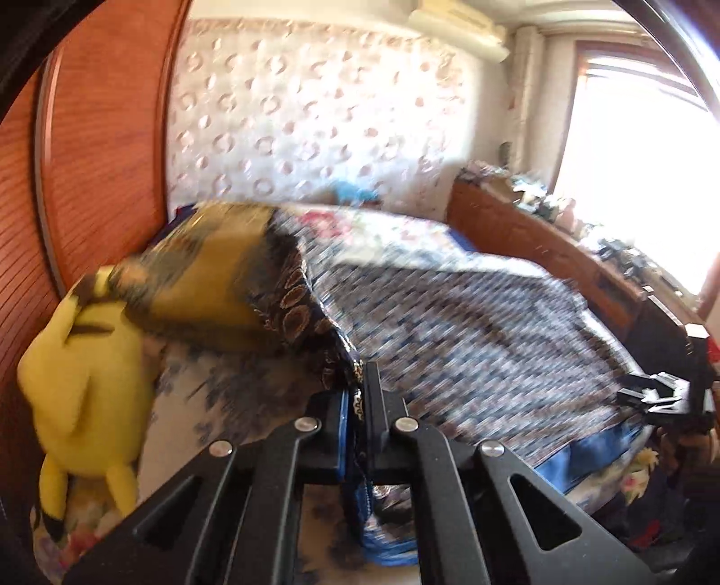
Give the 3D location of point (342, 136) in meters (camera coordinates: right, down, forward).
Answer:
(-0.106, -1.197, 1.791)

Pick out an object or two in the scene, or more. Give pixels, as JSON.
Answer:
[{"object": "wooden headboard", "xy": [99, 149]}, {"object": "yellow plush toy", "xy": [81, 374]}]

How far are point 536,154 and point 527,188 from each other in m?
0.481

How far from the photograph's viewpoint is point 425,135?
6.091 feet

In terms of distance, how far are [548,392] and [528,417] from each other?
56 mm

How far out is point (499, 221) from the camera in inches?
66.72

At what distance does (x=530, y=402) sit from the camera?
0.226m

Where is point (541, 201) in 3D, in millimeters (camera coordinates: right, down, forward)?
(1328, -700, 1575)

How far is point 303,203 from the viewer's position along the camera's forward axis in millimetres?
2025

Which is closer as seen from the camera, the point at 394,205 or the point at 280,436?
the point at 280,436

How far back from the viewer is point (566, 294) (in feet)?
1.342

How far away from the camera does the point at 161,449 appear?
0.136 meters

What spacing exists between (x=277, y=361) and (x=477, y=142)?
2.536 meters

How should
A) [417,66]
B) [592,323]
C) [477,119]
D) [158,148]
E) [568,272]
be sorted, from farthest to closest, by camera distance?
[477,119], [417,66], [568,272], [158,148], [592,323]

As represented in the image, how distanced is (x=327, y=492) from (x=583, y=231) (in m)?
1.870

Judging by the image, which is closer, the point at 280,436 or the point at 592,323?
the point at 280,436

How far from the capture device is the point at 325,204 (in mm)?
2068

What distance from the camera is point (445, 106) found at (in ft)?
5.685
